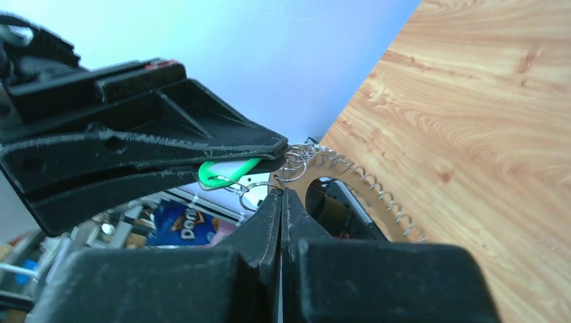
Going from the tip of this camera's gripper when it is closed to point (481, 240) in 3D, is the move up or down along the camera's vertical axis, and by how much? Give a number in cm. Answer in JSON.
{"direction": "down", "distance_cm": 6.8}

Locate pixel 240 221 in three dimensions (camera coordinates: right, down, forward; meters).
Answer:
(-0.117, 0.171, 0.808)

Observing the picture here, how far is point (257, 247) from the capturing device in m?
0.073

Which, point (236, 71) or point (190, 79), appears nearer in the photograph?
point (190, 79)

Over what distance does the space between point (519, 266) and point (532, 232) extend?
3.5cm

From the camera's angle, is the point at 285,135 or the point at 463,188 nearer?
the point at 463,188

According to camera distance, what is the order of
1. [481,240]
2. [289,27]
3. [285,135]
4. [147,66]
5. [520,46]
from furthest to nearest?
[285,135] > [289,27] > [520,46] > [481,240] > [147,66]

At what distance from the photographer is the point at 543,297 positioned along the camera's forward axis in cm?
24.6

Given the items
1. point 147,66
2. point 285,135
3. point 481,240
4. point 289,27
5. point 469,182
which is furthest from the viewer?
point 285,135

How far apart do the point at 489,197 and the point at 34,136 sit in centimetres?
39.4

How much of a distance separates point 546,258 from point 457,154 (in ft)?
0.504

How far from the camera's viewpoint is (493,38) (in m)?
0.410

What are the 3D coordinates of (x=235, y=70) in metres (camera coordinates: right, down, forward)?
(-0.107, -0.201, 0.654)

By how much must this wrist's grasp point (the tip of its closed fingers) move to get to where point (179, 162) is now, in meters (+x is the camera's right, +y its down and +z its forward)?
(-0.045, -0.017, -0.006)

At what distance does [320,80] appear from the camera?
0.694 meters

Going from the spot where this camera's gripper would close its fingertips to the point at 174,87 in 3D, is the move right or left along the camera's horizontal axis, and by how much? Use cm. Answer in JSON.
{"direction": "left", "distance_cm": 5.8}

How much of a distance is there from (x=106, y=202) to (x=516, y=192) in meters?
0.367

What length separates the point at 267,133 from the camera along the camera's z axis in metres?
0.154

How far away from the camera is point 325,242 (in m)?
0.034

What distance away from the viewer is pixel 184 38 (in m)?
0.607

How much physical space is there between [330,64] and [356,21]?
0.355ft

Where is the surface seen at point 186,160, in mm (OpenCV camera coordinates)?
(-47, 0, 143)

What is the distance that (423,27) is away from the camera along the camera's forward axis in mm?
563

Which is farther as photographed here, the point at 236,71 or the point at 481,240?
the point at 236,71

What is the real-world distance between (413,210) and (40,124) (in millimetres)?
402

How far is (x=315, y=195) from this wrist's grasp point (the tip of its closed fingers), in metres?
0.280

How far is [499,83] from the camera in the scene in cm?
37.2
